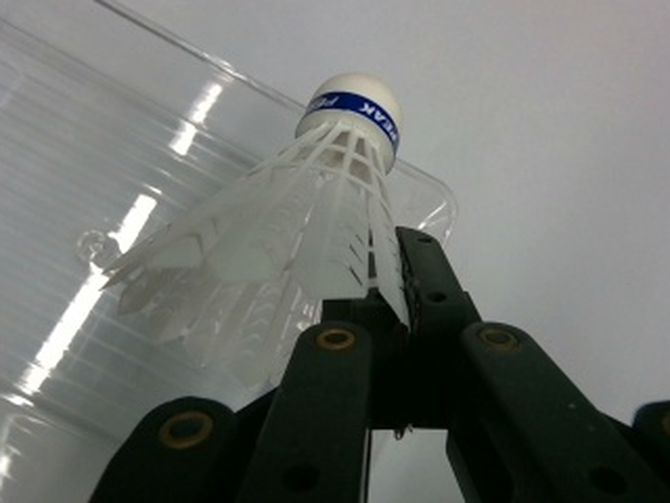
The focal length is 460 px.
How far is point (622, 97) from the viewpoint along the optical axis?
0.265m

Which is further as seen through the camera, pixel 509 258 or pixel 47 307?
pixel 509 258

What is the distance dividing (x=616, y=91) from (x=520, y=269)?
5.04 inches

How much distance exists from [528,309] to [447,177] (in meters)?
0.083

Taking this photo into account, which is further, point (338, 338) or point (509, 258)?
point (509, 258)

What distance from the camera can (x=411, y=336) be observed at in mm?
83

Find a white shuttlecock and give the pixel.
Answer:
[292, 242]

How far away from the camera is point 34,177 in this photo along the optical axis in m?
0.217

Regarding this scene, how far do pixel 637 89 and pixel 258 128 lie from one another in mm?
227

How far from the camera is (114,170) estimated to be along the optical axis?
8.73 inches

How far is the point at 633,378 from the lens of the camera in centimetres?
24.1

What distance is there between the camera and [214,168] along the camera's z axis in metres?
0.228

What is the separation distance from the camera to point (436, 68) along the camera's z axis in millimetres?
252

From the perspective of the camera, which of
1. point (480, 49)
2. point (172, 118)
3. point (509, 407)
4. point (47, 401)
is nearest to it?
point (509, 407)

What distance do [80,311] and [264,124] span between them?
0.125 m

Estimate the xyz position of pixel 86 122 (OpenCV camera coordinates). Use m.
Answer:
(-0.120, -0.063, 0.223)

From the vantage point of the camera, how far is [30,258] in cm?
21.2

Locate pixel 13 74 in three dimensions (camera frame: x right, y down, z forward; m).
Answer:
(-0.155, -0.085, 0.222)
